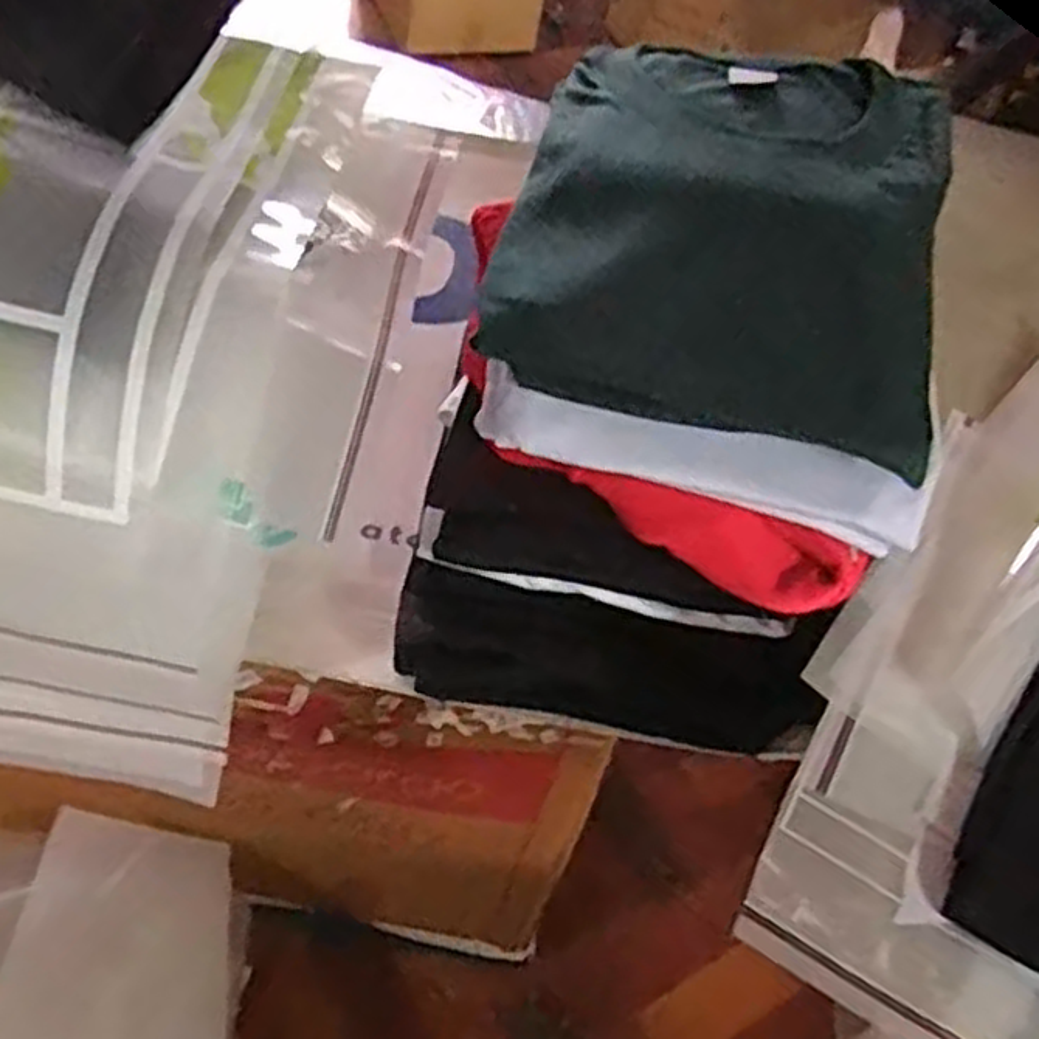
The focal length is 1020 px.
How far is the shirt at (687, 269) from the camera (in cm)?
51.8
